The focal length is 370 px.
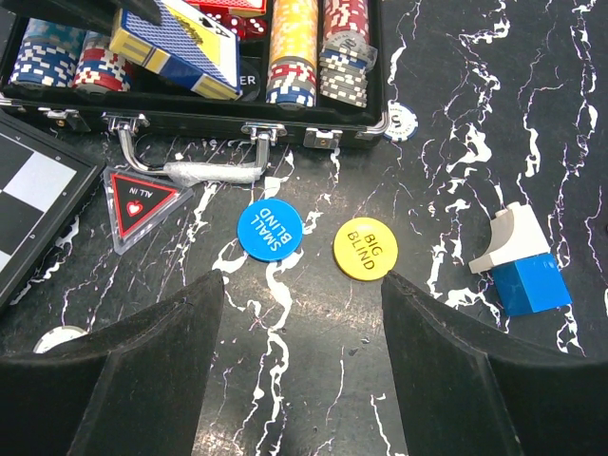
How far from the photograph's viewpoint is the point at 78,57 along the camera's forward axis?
0.288 metres

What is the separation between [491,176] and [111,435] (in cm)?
33.8

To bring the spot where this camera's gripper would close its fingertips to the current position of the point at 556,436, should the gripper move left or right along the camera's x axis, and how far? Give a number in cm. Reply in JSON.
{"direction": "right", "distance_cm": 3.6}

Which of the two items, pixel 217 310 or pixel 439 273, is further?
pixel 439 273

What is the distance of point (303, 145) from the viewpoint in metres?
0.303

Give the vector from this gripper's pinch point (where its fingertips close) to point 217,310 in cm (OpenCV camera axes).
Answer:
(-3.1, 1.0, -1.0)

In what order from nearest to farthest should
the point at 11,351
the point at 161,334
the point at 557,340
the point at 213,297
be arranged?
1. the point at 161,334
2. the point at 213,297
3. the point at 11,351
4. the point at 557,340

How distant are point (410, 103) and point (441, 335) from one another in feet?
0.990

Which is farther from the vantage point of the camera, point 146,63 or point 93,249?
point 93,249

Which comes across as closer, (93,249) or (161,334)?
(161,334)

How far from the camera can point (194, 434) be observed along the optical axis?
0.112m

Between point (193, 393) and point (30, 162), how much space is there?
0.251 m

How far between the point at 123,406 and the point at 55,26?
31.9 cm

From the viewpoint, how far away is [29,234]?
25.4cm

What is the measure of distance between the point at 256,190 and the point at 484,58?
267 millimetres

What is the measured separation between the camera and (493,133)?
0.340 meters

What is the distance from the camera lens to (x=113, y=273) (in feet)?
0.892

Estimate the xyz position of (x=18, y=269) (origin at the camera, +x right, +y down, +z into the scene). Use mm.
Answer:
(-192, 25, 247)

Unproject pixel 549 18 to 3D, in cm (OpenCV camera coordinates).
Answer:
(26.1, -22.7, 39.2)

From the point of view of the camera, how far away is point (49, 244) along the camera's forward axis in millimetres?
258

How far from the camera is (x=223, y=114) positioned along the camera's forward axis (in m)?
0.280

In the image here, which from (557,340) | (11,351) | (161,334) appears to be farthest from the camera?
(557,340)

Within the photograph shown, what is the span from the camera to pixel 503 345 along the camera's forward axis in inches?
3.00

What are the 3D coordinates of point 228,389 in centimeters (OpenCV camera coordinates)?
(-5.2, 10.9, 25.5)

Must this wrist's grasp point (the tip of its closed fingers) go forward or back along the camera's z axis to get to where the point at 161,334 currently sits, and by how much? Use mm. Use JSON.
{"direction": "back", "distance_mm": 64}

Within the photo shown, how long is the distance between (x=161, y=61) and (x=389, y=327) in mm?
232

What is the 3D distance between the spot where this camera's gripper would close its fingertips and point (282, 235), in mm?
139
